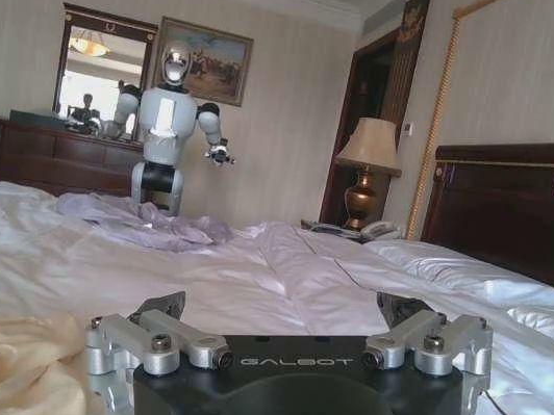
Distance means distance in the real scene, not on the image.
point x=451, y=273 to point x=441, y=109 dist - 1.27 m.
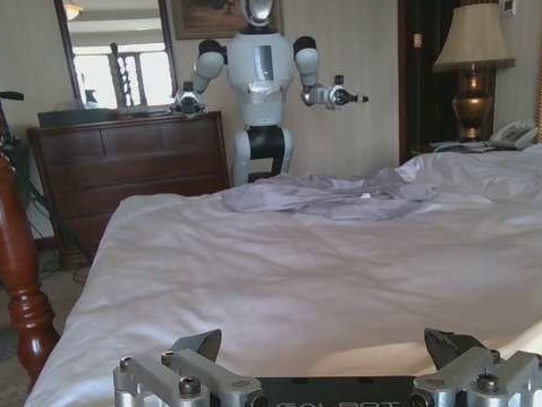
point x=530, y=158 to point x=153, y=109 dist - 2.56 m.
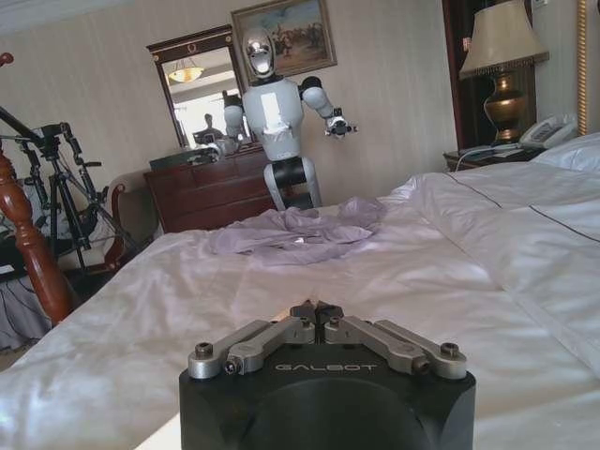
point x=193, y=102 to point x=221, y=187 dist - 0.88 m.
